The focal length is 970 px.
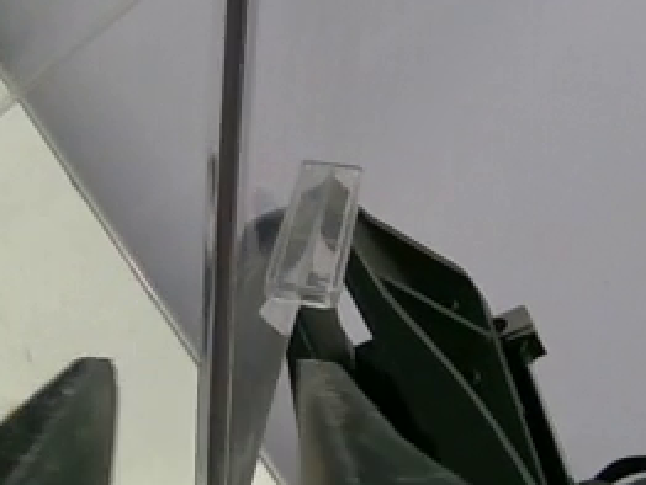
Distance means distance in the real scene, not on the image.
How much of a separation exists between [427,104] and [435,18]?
6.3 centimetres

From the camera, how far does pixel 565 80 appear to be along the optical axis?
0.712 metres

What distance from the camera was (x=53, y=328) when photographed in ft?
2.102

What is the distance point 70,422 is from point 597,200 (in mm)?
659

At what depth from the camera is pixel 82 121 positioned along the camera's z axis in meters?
0.813

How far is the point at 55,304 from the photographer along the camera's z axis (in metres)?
0.658

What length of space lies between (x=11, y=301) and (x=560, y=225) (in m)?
0.402

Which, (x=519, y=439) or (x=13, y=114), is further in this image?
(x=13, y=114)

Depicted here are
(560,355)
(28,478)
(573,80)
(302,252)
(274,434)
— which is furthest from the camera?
(274,434)

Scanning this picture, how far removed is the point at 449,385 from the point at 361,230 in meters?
0.054

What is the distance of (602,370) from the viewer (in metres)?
0.759

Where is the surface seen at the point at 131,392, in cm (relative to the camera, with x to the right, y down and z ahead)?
(-13.6, 10.7, 67.9)

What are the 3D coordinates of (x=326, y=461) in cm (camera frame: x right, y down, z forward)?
(0.0, 2.3, 10.3)

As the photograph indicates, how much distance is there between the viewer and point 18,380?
588 millimetres

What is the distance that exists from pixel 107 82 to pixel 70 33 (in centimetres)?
5.1

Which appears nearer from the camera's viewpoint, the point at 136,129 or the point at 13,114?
the point at 13,114

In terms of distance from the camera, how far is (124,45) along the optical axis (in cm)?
78.7

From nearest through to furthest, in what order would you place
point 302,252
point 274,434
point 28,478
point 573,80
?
1. point 28,478
2. point 302,252
3. point 573,80
4. point 274,434

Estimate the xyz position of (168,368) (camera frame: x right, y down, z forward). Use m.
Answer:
(-0.119, 0.097, 0.734)

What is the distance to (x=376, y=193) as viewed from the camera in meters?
0.766

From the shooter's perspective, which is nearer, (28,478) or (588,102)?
(28,478)

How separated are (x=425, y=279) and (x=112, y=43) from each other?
556 mm

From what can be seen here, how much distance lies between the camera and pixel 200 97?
783 mm
